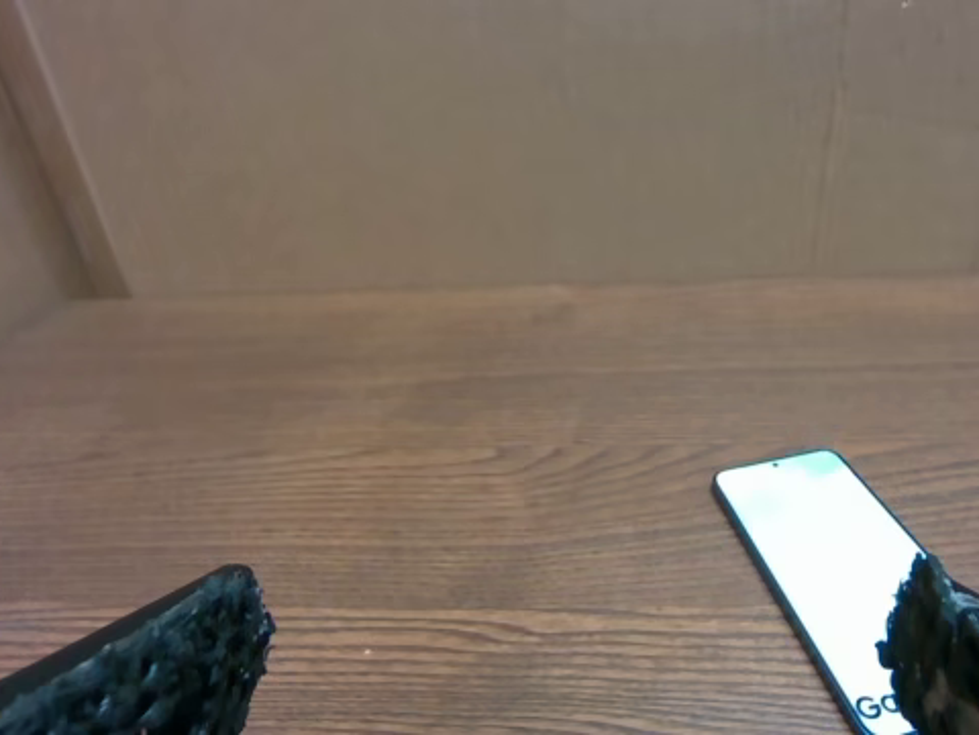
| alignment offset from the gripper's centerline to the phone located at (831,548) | 4.4 inches to the right, 5.4 inches down |
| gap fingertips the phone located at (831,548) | 9.7 inches |
